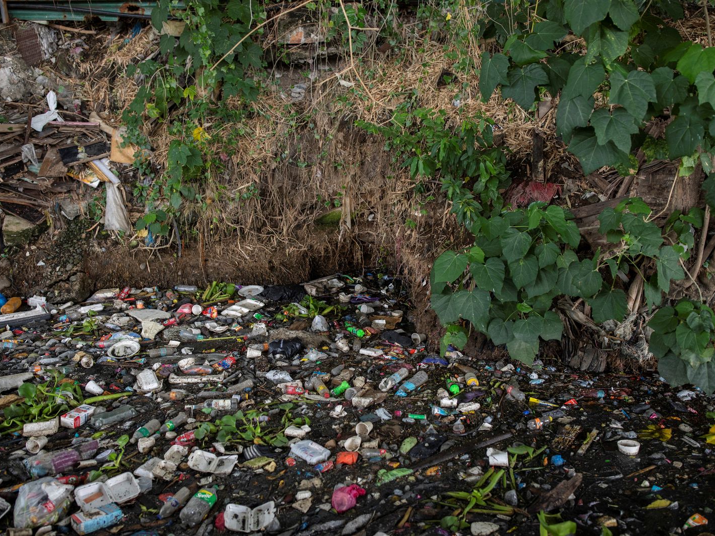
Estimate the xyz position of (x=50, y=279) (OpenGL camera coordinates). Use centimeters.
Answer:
(-225, -8, -414)

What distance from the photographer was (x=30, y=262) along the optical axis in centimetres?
420

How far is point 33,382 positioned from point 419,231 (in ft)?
7.71

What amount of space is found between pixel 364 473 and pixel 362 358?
102cm

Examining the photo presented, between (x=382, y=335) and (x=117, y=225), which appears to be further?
(x=117, y=225)

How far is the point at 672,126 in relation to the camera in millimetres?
2140

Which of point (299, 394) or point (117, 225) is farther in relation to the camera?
point (117, 225)

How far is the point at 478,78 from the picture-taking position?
335 cm

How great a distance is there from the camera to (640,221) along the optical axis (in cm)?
239

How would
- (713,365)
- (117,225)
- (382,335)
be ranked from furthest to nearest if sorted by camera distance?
(117,225) → (382,335) → (713,365)

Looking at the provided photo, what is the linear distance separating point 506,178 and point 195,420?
6.63 feet

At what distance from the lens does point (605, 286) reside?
8.72ft

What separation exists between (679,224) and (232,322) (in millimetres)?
2675

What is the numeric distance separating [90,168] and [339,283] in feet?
6.74

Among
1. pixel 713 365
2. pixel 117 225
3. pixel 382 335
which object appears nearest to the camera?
pixel 713 365

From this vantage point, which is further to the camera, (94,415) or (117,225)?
(117,225)

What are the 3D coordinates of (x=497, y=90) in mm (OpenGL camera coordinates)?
(841, 1064, -3362)

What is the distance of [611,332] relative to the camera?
3.06m

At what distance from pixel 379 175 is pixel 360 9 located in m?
1.06

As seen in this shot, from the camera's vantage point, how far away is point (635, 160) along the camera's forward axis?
97.6 inches

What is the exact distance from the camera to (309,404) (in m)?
2.85

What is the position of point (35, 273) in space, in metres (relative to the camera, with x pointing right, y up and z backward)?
(-2.38, -0.04, -4.18)

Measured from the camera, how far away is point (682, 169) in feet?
7.88
